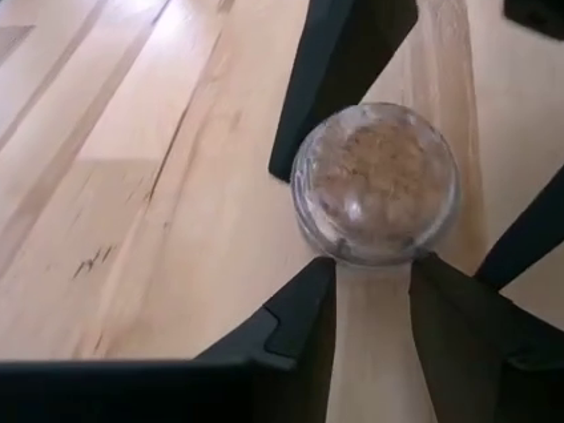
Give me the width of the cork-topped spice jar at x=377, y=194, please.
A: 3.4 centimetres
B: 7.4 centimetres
A
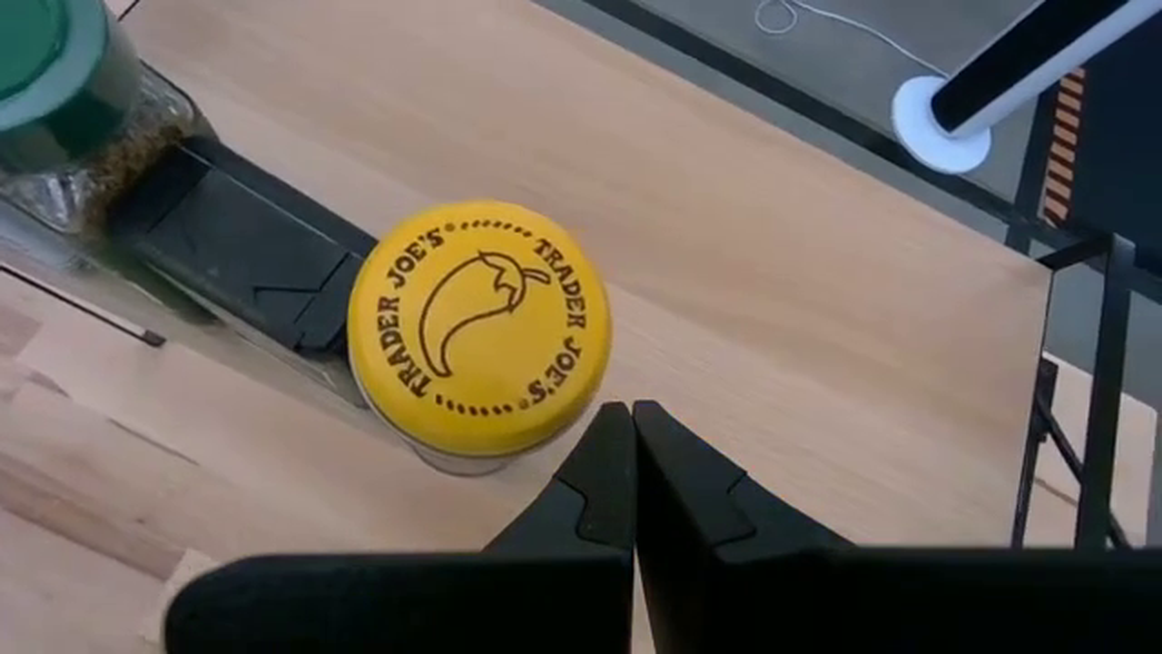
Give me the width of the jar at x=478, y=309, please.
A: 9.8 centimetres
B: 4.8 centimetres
B
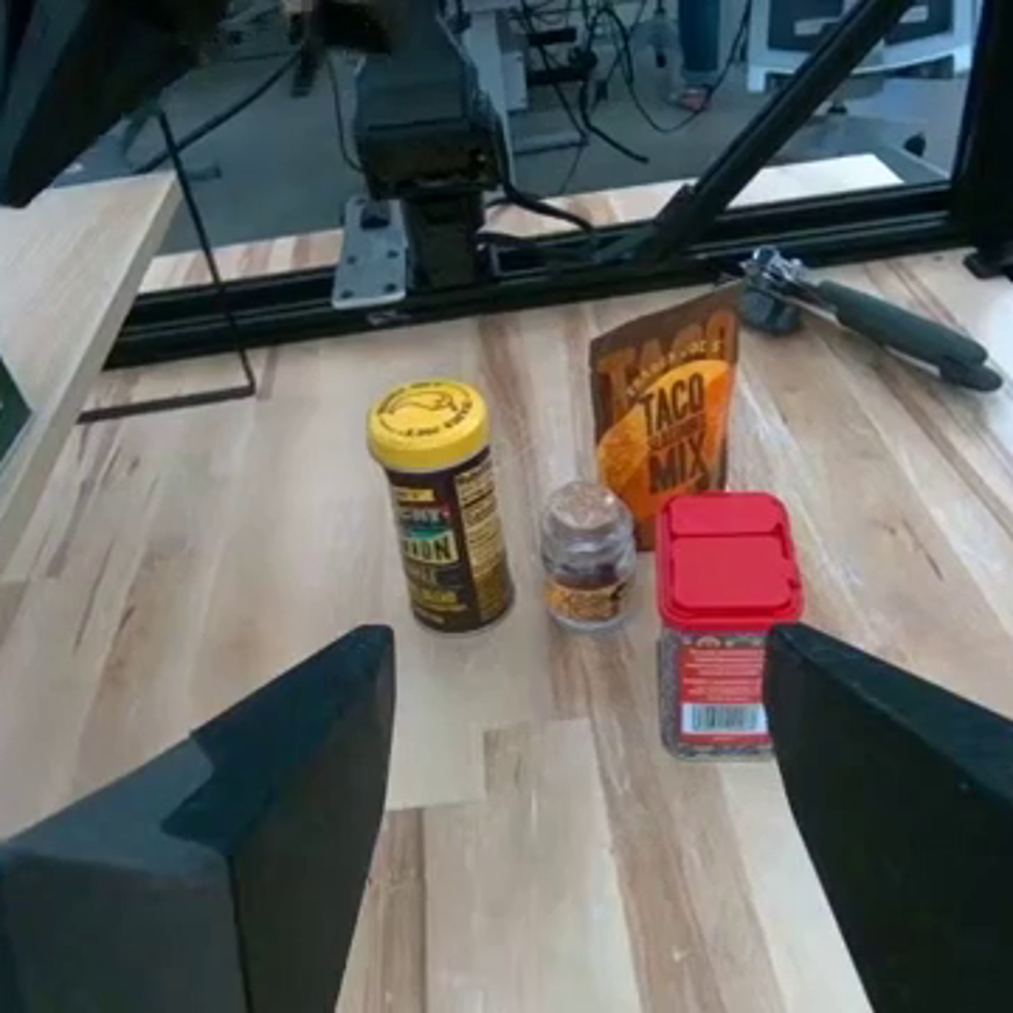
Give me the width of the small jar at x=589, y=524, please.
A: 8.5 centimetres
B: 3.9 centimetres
B
